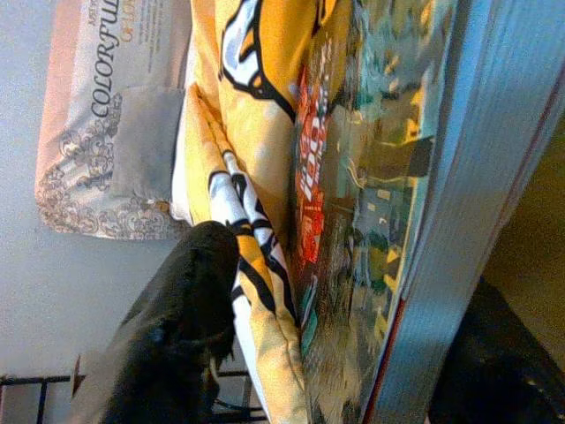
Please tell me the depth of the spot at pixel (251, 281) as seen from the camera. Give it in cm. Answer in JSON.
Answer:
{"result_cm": 19.9}
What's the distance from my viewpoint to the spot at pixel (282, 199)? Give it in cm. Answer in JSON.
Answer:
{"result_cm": 23.4}
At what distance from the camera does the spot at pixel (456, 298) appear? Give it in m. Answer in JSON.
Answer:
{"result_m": 0.061}
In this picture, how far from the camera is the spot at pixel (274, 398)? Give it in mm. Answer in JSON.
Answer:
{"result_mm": 161}
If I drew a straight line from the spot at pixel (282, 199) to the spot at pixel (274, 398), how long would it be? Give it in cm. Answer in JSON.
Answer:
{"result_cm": 11.8}
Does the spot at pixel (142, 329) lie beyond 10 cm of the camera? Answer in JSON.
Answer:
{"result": false}
